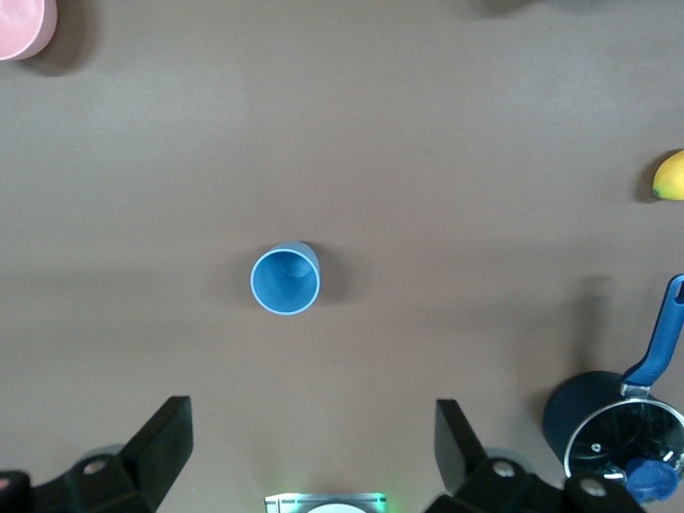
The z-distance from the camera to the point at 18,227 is 0.56 meters.
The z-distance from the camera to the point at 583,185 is 0.55 meters.
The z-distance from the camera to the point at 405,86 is 0.52 meters.
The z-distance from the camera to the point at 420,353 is 0.61 meters.
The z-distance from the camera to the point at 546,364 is 0.61 meters.
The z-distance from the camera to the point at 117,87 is 0.52 meters.
